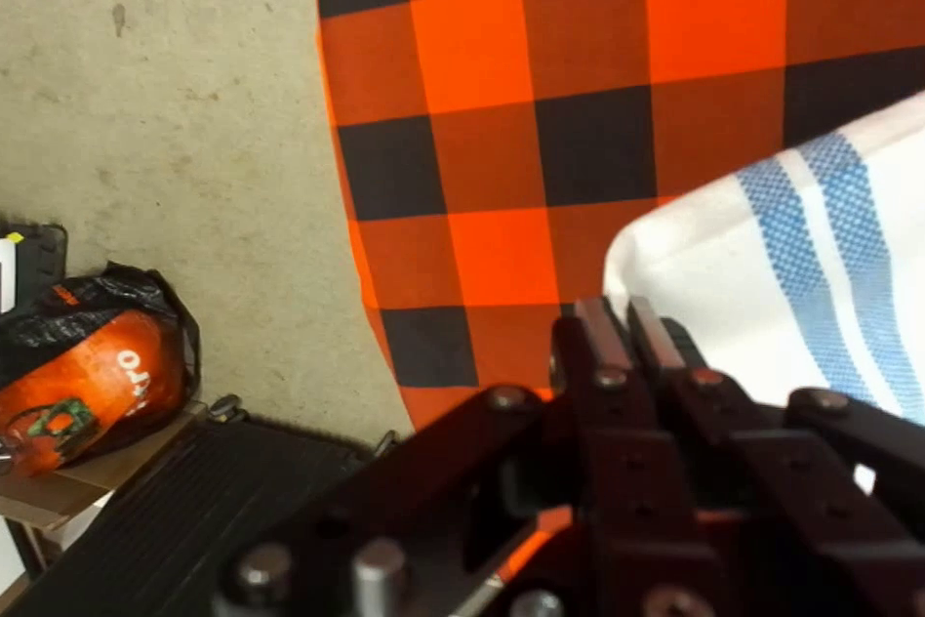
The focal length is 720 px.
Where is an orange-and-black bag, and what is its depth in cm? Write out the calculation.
Location: (99, 373)
Edge pixels: (30, 302), (116, 450)
Span in the image = sqrt((116 - 30)^2 + (450 - 302)^2) = 171 px
Real span: about 31.2 cm
Distance from the camera = focal length * real span / span in the image = 720 * 31.2 / 171 = 131.4 cm
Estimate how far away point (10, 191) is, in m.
1.427
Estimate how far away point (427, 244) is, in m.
0.300
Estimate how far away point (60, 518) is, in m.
1.135
